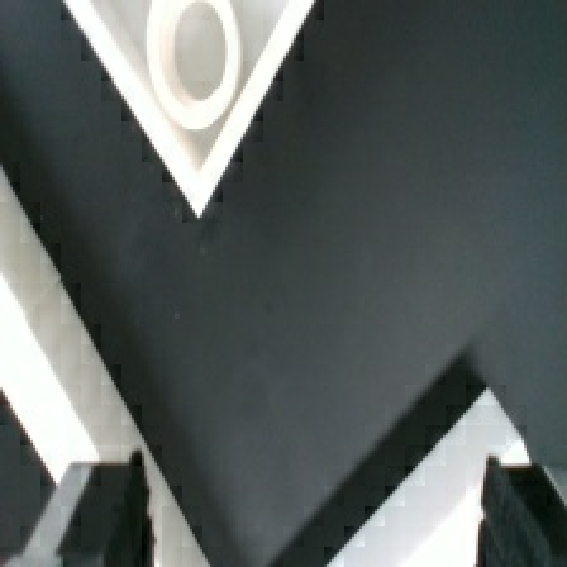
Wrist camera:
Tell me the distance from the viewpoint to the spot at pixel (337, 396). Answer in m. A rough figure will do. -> The camera is 0.20 meters from the spot at pixel (337, 396).
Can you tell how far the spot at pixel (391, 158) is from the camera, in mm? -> Approximately 183 millimeters.
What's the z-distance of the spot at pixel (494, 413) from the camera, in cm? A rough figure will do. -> Looks like 20 centimeters.
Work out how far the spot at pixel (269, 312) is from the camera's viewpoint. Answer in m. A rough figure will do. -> Somewhere near 0.19 meters.
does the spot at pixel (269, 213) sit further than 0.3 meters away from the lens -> No.
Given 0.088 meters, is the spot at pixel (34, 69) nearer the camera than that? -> No.
